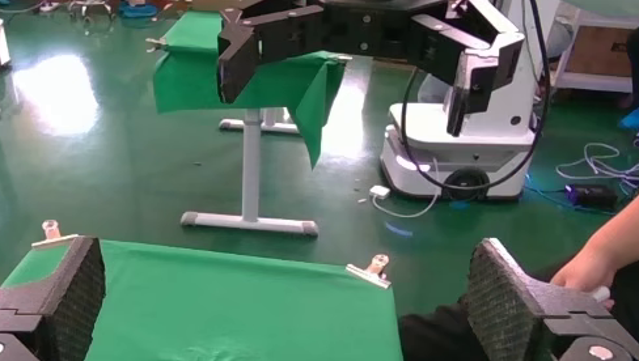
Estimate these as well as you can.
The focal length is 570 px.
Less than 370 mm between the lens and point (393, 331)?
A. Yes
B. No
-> B. No
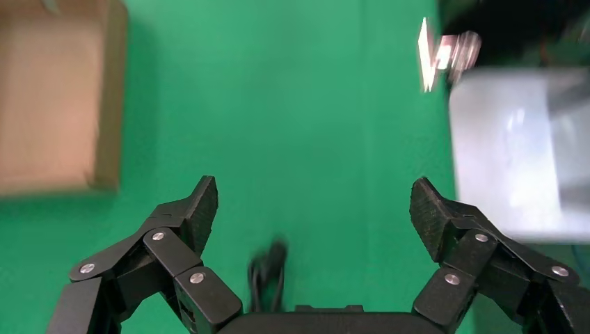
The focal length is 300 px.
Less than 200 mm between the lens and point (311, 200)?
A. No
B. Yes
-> A. No
